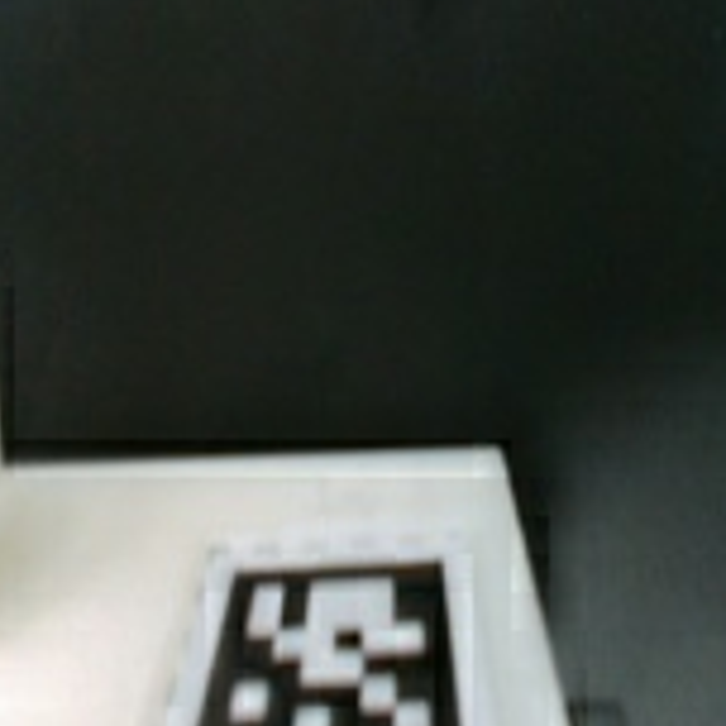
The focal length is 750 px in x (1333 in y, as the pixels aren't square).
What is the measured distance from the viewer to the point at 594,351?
0.091m

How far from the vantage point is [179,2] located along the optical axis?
0.289ft

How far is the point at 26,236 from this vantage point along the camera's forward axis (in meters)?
0.093

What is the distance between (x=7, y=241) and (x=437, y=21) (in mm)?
54

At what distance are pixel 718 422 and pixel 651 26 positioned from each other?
29 millimetres

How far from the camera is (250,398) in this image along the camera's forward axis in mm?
94

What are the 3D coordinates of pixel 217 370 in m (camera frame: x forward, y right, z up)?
(0.094, -0.018, -0.001)

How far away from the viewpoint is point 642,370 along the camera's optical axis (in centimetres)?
9.1

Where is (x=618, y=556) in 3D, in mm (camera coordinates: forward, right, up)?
(94, 33, -14)

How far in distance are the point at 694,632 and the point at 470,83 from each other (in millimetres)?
50

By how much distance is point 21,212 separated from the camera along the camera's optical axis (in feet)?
0.305

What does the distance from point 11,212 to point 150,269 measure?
0.056ft

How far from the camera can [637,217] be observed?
0.088 metres

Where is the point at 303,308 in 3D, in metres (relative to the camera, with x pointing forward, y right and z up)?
(0.092, -0.007, 0.004)

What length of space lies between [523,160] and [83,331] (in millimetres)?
55

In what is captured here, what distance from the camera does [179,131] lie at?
0.296 ft

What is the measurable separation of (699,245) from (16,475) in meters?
0.086

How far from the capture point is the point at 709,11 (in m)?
0.084
